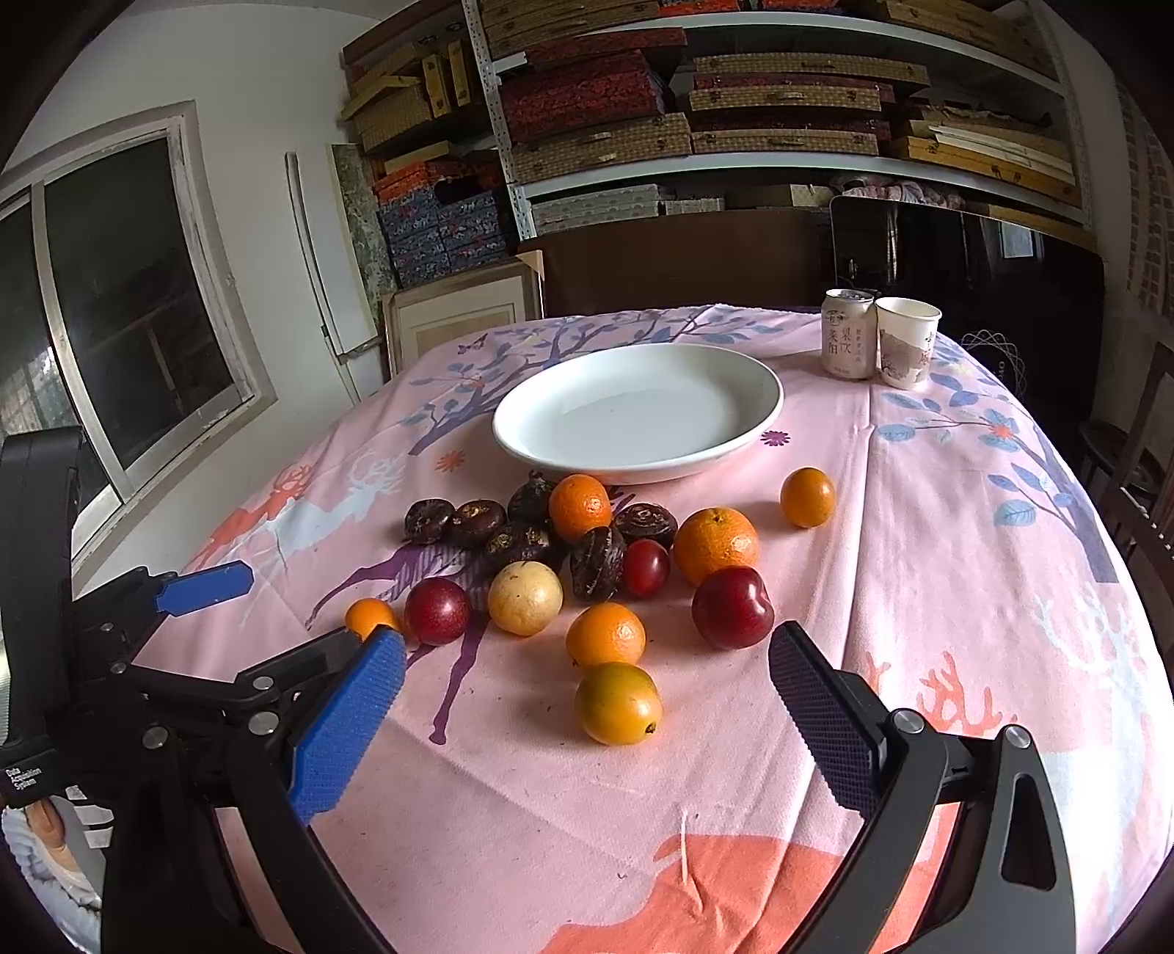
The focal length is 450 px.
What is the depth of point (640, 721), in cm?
16.6
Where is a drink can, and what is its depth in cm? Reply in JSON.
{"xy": [850, 331], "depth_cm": 38.3}
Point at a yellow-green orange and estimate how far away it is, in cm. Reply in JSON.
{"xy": [618, 702], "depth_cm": 16.9}
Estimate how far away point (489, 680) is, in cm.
22.3
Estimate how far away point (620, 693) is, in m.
0.171
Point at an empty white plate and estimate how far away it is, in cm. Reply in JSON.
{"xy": [637, 410], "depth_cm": 42.2}
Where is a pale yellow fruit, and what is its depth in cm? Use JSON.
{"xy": [526, 596], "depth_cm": 23.2}
